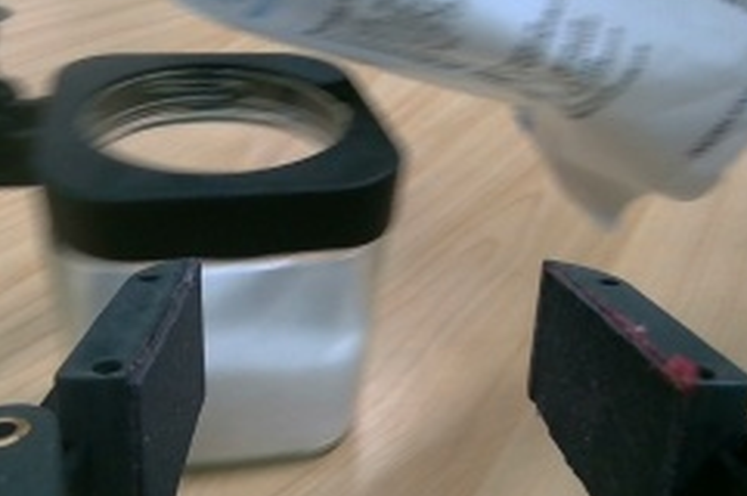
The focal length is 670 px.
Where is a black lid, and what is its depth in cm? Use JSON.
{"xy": [131, 212], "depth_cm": 11.6}
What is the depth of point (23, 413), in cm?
6.9
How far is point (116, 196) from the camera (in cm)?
11.4
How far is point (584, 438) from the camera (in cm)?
8.7
